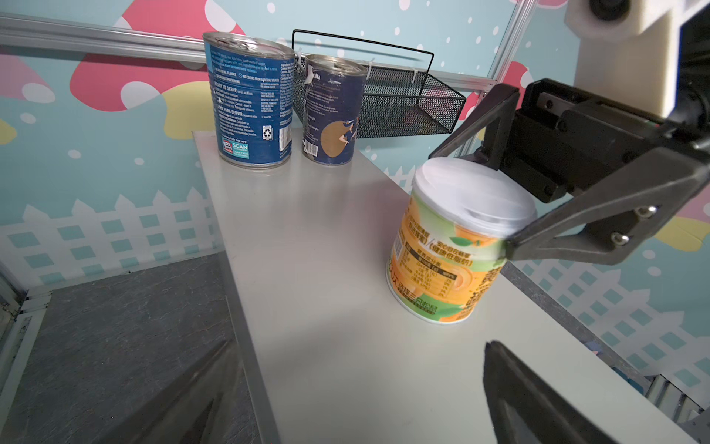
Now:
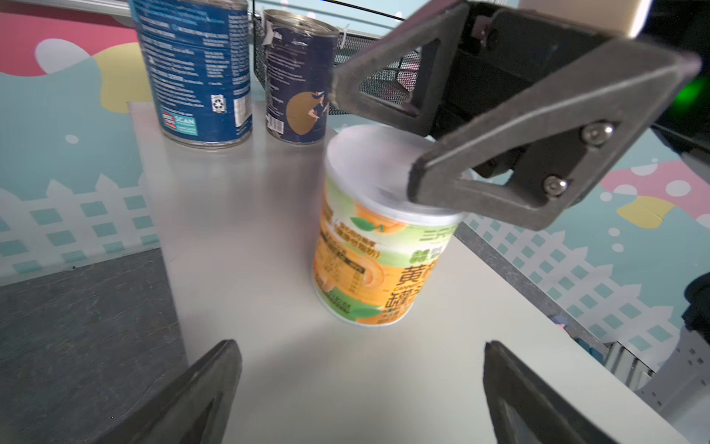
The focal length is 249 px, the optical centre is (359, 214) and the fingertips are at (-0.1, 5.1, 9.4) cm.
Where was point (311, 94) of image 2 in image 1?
[342, 123]
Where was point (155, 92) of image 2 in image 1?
[219, 124]
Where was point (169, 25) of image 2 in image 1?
[236, 74]
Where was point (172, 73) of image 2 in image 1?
[234, 109]
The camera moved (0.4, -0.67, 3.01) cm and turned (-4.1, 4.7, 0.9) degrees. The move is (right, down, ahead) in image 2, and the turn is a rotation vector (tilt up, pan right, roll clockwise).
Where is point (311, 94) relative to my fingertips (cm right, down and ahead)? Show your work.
In image 1: (342, 123)
Lens distortion: small
Without the rotation = (342, 123) rotated by (4.1, -4.7, -0.9) degrees = (319, 102)
Shift in x = 319 - 311 = 8 px, too small to triangulate
Depth ≈ 25.8 cm
Right of the camera ≈ -5.1 cm
Down from the camera ≈ -11.6 cm
Offset = (right, down, depth) - fingertips = (-5.1, -11.6, 25.8) - (-0.1, 5.1, 9.4) = (-5.0, -16.7, 16.4) cm
Would closing now pinch that exact spot? no
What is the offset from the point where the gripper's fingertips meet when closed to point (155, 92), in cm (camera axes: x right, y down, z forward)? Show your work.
In image 1: (219, 124)
Lens distortion: small
Without the rotation = (219, 124) rotated by (4.1, -4.7, -0.9) degrees = (184, 100)
Shift in x = 184 - 155 = 29 px
Pixels from centre = 184 - 359 = -175 px
Depth = (focal length × move right - pixels from centre × move ahead) / shift = (249 × 0.4 - (-175) × 3.01) / 29 = (99.6 - (-526.75)) / 29 = 626.35 / 29 = 21.6 cm
Right of the camera ≈ -17.9 cm
Down from the camera ≈ -9.9 cm
Offset = (right, down, depth) - fingertips = (-17.9, -9.9, 21.6) - (-0.1, 5.1, 9.4) = (-17.8, -15.0, 12.2) cm
Would closing now pinch that exact spot? no
